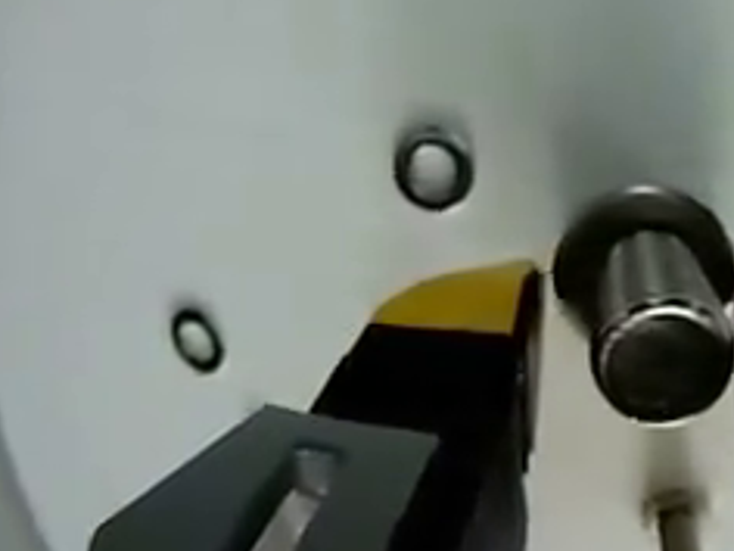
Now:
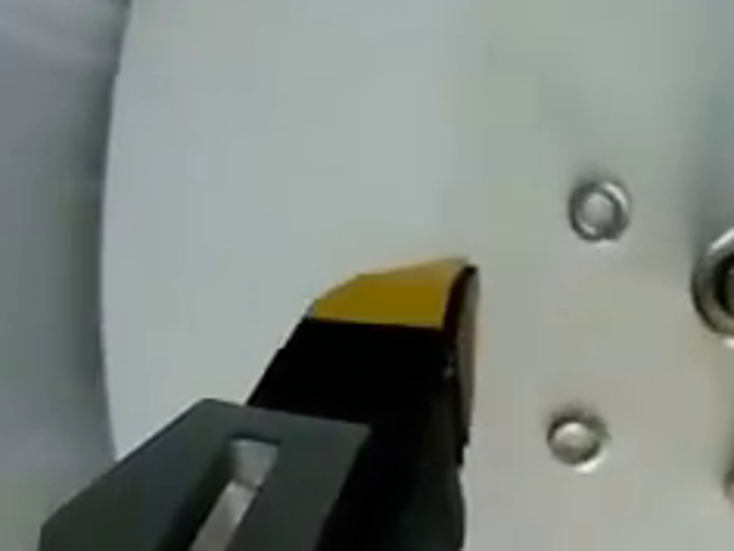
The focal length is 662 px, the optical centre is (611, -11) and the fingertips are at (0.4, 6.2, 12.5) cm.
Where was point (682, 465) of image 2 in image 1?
[602, 489]
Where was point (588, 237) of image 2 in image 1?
[425, 202]
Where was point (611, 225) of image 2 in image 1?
[455, 187]
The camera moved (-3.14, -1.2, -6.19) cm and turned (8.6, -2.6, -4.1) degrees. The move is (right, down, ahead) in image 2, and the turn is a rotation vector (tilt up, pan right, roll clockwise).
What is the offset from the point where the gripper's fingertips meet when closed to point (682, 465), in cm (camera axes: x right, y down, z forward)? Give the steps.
In image 1: (602, 489)
Lens distortion: large, but it has little effect on this depth
Corrected for the turn = (602, 489) rotated by (-8.6, 2.6, 4.1) degrees = (588, 665)
Shift in y = 665 - 465 = 200 px
Pixels from centre = 665 - (-11) = 676 px
Depth = (focal length * move down - pixels from centre * move ahead) / shift = (662 * (-1.2) - 676 * (-6.19)) / 200 = (-794.4 - (-4184.44)) / 200 = 3390.04 / 200 = 17.0 cm
Right of the camera: about 2.2 cm
Down from the camera: about 15.1 cm
From the fingertips = (right, down, depth) - fingertips = (2.2, 15.1, 17.0) - (0.4, 6.2, 12.5) = (1.8, 8.9, 4.5) cm
Between the fingers? no
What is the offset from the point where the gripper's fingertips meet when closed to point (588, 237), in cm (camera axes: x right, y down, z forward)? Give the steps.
In image 1: (425, 202)
Lens distortion: large, but it has little effect on this depth
Corrected for the turn = (425, 202) rotated by (-8.6, 2.6, 4.1) degrees = (428, 301)
Shift in x = 428 - 588 = -160 px
Pixels from centre = 428 - 611 = -183 px
Depth = (focal length * move right - pixels from centre * move ahead) / shift = (662 * (-3.14) - (-183) * (-6.19)) / (-160) = (-2078.68 - 1132.77) / (-160) = -3211.45 / (-160) = 20.1 cm
Right of the camera: about -0.7 cm
Down from the camera: about 7.9 cm
From the fingertips = (right, down, depth) - fingertips = (-0.7, 7.9, 20.1) - (0.4, 6.2, 12.5) = (-1.1, 1.7, 7.6) cm
Between the fingers? no
